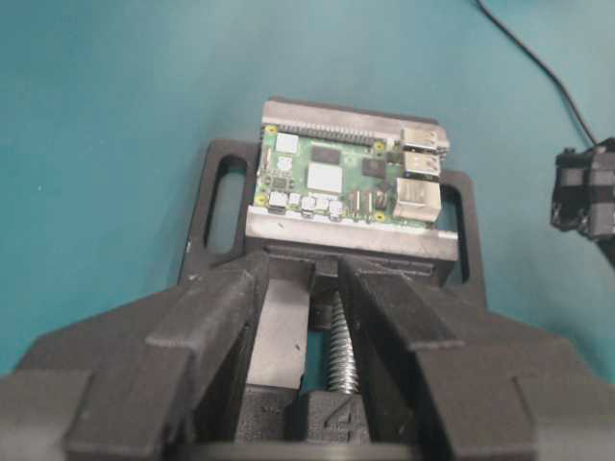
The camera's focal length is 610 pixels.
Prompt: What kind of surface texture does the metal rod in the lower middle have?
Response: Spiral screw threads

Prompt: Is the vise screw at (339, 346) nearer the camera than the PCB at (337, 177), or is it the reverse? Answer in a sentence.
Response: The vise screw is closer.

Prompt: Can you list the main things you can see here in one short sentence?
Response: I can see a circuit board held in a dark vise with a threaded rod, blurry dark gripper fingers, a black cable and a dark object at the right edge.

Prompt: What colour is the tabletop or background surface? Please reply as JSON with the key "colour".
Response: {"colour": "teal"}

